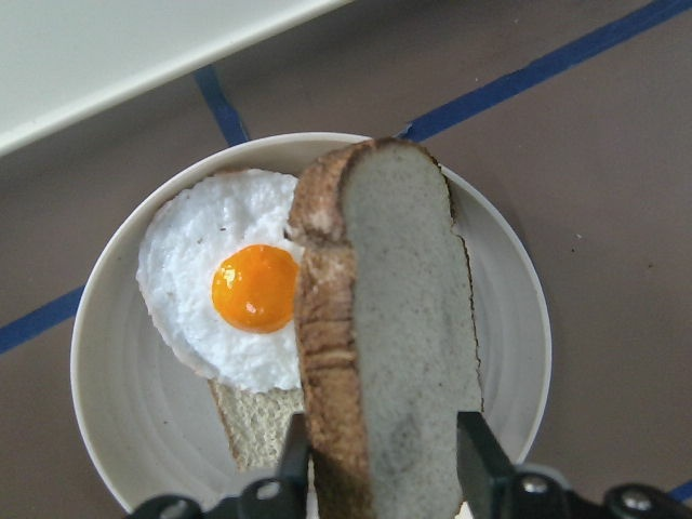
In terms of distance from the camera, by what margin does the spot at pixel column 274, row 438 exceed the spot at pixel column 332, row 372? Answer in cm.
approx. 10.1 centimetres
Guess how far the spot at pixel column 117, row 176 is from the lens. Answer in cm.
approx. 20.9 centimetres
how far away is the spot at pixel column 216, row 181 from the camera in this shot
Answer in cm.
approx. 19.1 centimetres
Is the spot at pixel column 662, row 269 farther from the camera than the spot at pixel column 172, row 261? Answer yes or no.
yes
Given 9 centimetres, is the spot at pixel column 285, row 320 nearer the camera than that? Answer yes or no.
no
